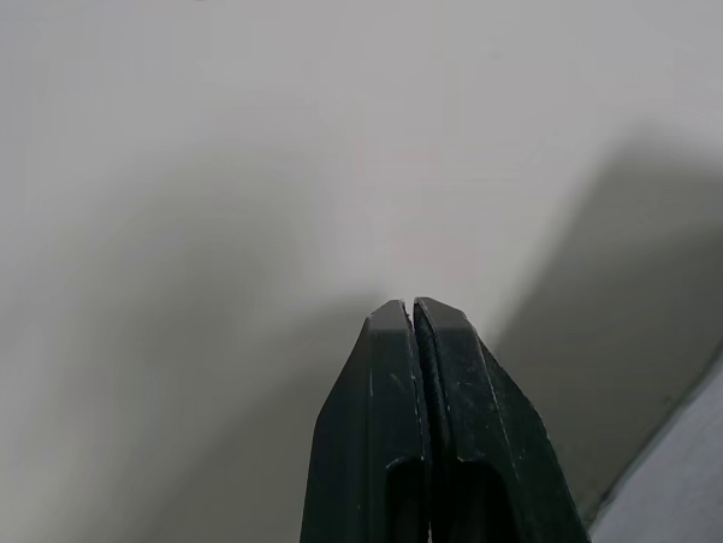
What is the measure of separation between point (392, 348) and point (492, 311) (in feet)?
0.17

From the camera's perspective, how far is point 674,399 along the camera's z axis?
83 mm

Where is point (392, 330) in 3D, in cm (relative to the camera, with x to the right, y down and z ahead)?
(0.5, 1.0, 7.7)

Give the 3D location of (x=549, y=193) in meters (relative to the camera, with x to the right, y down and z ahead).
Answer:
(0.048, -0.020, 0.121)

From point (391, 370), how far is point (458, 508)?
0.02m

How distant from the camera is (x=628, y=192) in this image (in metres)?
0.12

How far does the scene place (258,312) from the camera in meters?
0.13

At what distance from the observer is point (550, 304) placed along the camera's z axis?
113mm

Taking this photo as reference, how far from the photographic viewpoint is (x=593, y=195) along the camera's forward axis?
11.9 centimetres

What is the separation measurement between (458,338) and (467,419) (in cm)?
1.5

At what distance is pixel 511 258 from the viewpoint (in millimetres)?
119

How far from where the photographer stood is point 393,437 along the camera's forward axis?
6.0 cm

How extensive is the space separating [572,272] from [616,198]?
0.02 meters

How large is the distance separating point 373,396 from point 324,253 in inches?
2.74

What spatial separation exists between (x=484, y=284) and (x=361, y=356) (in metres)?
0.06

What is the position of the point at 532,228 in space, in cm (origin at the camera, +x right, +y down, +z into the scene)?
(4.3, -1.1, 12.0)

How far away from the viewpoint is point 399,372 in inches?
2.71

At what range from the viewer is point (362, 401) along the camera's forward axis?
0.07 m
